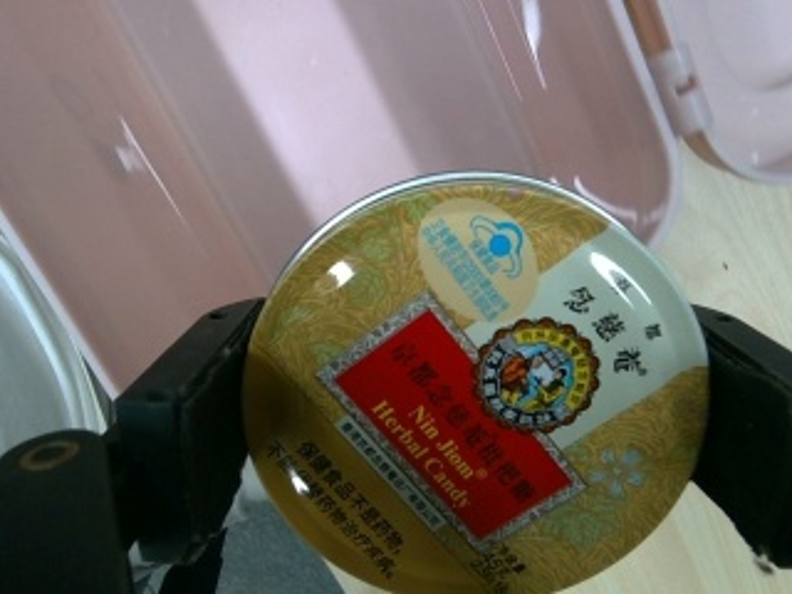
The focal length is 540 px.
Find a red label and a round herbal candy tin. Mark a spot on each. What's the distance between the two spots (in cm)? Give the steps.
Red label: at (488, 466), depth ≈ 7.2 cm
Round herbal candy tin: at (476, 387), depth ≈ 6.9 cm
Gap across the image ≈ 1.1 cm
Depth gap = 7.2 − 6.9 = 0.3 cm
Straight-line distance = √(gap across the image² + depth gap²) = √(1.1² + 0.3²) = 1.1 cm
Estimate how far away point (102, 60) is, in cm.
23.9
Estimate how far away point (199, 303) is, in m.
0.265
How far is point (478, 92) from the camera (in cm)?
24.0
